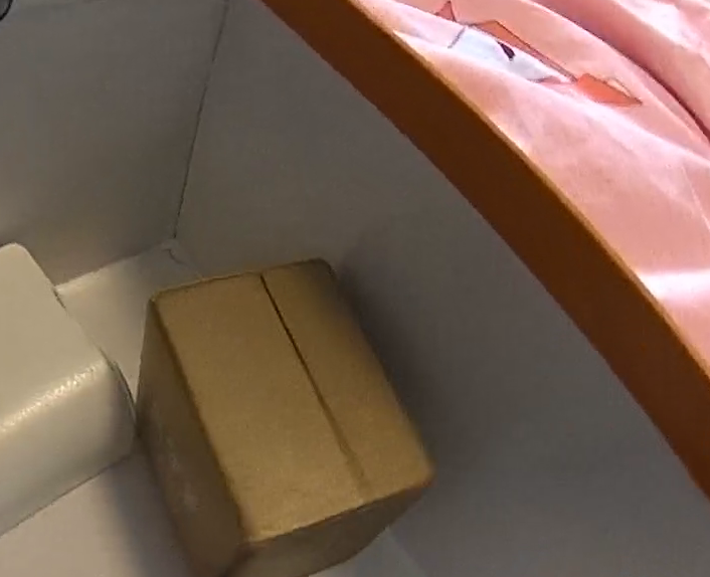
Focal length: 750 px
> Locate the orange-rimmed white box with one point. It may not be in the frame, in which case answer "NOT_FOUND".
(528, 368)
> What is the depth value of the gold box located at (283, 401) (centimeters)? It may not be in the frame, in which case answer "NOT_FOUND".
Looks like 14.0 cm.
